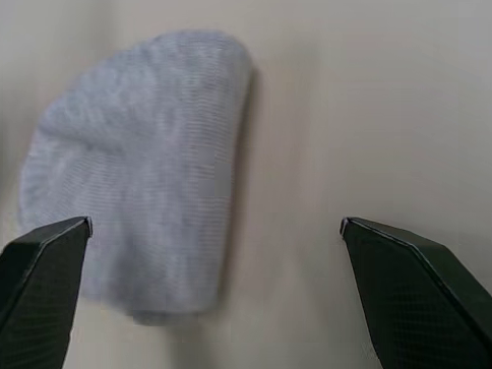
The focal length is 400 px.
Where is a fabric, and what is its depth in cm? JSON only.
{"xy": [165, 95], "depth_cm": 12.9}
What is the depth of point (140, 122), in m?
0.13
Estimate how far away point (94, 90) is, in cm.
15.5
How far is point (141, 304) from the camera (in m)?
0.12
